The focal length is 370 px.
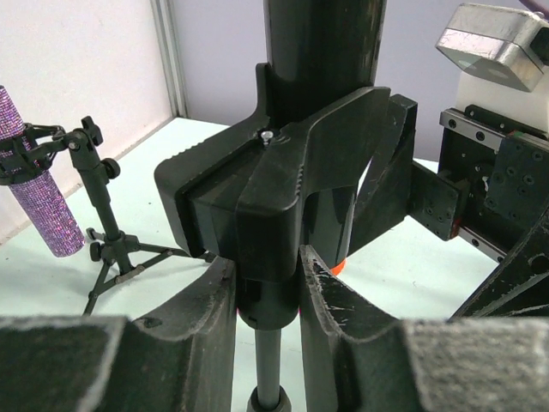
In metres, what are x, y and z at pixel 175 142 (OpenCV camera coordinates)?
(-0.195, -0.124, 0.725)

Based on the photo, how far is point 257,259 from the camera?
0.089 meters

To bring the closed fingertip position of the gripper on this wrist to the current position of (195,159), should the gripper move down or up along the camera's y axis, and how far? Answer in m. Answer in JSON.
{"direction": "up", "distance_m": 0.031}

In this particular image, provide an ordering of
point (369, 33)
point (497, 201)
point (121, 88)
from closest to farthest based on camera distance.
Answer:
1. point (369, 33)
2. point (497, 201)
3. point (121, 88)

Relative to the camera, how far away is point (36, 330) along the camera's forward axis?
0.033m

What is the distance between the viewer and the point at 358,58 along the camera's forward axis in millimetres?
106

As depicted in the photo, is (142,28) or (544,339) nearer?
(544,339)

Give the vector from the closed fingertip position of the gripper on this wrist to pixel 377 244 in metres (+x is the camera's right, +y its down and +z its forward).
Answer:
(0.139, 0.032, 0.343)

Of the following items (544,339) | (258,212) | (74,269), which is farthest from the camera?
(74,269)

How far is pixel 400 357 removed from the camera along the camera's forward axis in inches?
1.53

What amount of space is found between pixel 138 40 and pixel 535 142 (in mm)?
714

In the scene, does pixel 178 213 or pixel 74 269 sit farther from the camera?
pixel 74 269

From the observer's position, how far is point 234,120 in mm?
834

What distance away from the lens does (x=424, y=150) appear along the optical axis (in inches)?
27.91

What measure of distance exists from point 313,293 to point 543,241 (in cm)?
14.1

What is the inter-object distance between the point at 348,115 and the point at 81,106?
624 millimetres

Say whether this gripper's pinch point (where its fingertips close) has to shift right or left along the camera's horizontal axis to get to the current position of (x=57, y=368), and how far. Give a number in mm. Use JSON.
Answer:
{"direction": "left", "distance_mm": 17}

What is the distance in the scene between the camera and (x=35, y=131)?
0.362m

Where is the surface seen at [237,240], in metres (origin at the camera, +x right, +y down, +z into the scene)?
(-0.009, 0.008, 0.088)

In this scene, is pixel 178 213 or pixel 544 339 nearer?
pixel 544 339

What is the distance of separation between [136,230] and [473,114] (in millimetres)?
445

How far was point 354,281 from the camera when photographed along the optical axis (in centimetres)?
44.2

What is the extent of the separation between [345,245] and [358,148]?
56 millimetres

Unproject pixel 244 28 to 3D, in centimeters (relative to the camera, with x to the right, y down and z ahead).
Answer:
(-5.7, -34.0, 70.7)

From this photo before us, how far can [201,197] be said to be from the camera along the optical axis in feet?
0.294

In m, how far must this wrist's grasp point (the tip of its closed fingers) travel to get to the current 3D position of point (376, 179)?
0.131

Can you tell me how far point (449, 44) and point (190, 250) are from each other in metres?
0.166
